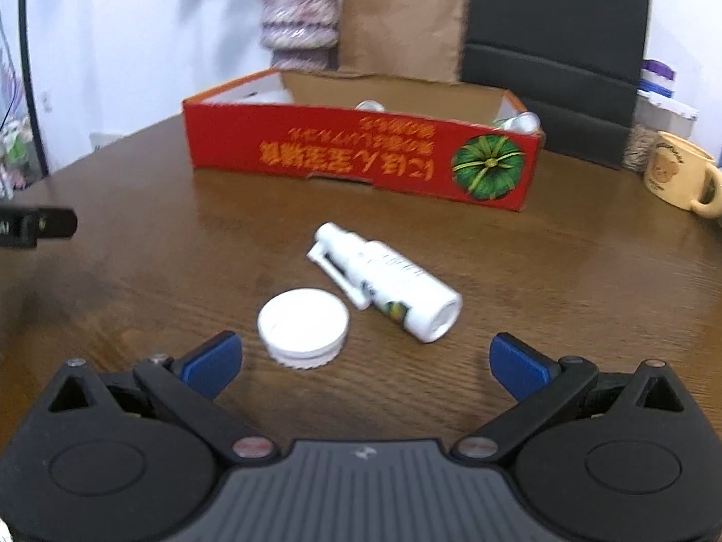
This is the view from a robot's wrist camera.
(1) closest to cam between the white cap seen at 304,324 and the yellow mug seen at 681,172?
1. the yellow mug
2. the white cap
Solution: 2.
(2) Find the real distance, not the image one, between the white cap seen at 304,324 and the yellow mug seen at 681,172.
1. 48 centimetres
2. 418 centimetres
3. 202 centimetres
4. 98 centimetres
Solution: 1.
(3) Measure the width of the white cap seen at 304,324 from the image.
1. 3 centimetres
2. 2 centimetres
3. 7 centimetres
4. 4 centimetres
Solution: 4.
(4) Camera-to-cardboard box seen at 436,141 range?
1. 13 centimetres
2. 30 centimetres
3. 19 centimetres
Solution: 2.
